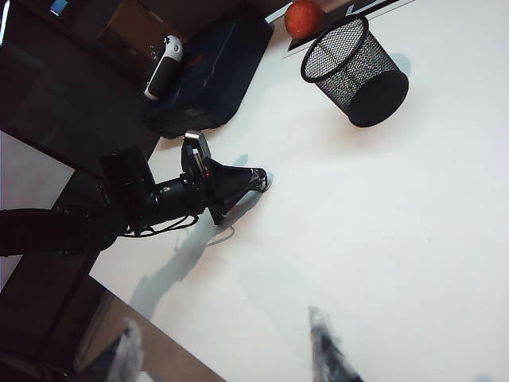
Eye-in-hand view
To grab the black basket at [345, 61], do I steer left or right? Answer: Right.
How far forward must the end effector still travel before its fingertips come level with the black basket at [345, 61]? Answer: 33.4 cm.
